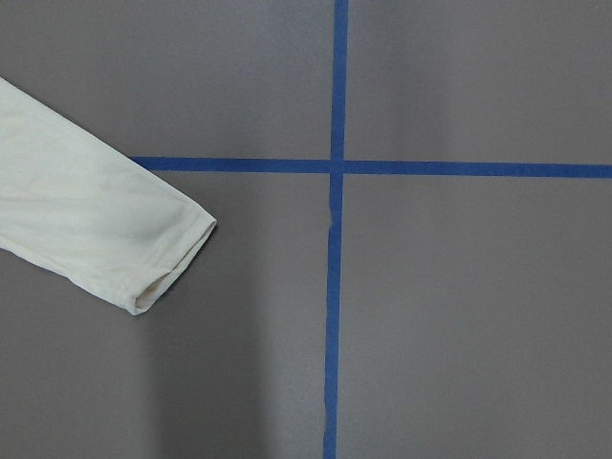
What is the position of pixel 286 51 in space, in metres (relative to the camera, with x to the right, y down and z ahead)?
(-0.015, -0.130, 0.325)

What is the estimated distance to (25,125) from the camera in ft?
1.08

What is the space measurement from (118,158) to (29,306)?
0.13 m

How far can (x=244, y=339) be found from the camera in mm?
336

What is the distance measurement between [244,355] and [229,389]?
2.9 centimetres

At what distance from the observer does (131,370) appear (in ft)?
1.11

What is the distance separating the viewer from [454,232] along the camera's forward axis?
330mm

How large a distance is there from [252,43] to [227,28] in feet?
0.07

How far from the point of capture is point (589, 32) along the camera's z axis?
322 mm

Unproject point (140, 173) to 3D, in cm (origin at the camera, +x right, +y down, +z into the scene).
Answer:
(-12.4, -4.0, 32.8)

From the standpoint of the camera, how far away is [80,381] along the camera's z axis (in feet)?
1.11

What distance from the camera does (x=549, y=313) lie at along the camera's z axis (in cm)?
33.2

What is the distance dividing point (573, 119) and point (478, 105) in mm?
70

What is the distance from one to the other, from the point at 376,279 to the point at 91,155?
0.761 feet

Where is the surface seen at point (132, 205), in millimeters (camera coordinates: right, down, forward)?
(-130, -17, 328)

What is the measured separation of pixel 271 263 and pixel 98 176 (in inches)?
5.68

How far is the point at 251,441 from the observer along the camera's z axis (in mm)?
338

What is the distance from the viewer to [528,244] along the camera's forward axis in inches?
12.99
